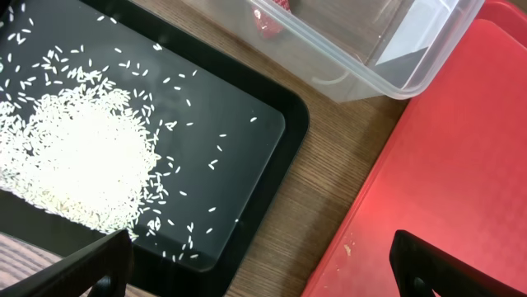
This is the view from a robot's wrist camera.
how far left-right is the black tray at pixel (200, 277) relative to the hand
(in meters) That's 0.056 meters to the left.
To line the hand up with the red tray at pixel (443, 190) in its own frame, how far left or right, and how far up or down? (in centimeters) Move 18.9 centimeters to the right and 9.0 centimeters down.
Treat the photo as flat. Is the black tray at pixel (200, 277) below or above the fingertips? The black tray at pixel (200, 277) appears below the fingertips in the photo.
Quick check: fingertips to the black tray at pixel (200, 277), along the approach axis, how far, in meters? 0.091 meters forward.
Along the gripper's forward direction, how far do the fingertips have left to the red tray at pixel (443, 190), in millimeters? Estimated 161 millimeters.
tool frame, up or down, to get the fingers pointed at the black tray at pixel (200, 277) You'd move down.
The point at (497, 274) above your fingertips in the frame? No.
